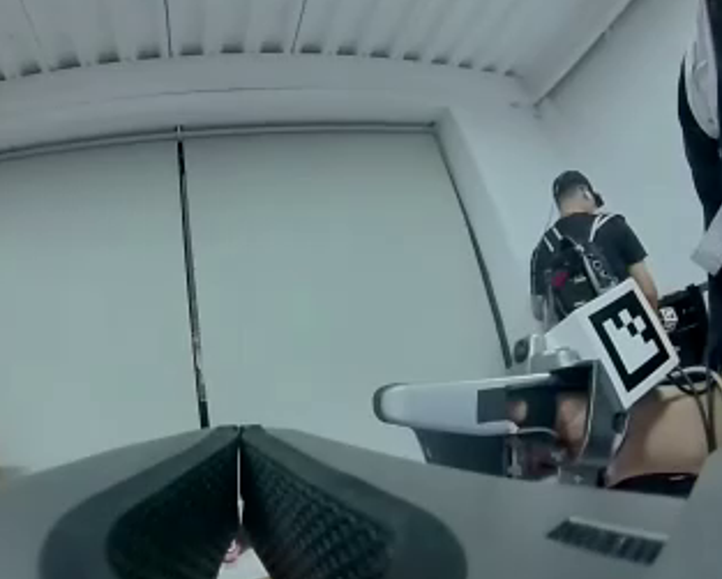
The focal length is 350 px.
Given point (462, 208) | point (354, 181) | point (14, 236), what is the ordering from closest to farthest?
point (14, 236) → point (354, 181) → point (462, 208)

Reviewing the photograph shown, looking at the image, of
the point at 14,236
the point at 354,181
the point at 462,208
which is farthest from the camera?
the point at 462,208

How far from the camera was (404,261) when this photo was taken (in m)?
2.06

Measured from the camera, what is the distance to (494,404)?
21.8 centimetres

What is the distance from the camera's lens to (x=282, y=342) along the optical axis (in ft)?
5.46

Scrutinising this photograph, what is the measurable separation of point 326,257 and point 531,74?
2.37 metres

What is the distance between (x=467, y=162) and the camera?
2296mm

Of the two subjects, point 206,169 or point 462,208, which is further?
point 462,208

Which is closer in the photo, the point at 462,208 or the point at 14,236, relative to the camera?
the point at 14,236

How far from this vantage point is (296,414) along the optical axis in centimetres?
160.2

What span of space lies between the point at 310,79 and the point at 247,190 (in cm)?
78.9

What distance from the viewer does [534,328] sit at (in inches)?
80.67

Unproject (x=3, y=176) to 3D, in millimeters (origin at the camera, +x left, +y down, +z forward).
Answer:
(1995, -649, 1231)

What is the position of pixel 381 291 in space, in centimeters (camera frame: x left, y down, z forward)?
(-11.2, 1.3, 194.9)

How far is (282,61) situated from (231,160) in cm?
70.8

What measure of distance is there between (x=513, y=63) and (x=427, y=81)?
2.872 ft

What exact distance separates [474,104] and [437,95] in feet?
1.14

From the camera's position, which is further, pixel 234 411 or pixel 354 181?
pixel 354 181

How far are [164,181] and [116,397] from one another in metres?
1.18

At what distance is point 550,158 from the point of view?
2601 millimetres

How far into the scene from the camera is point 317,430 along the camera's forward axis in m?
1.62

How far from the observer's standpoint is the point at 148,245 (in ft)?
4.96

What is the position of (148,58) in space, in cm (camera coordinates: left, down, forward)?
(112.3, -134.9, 148.3)
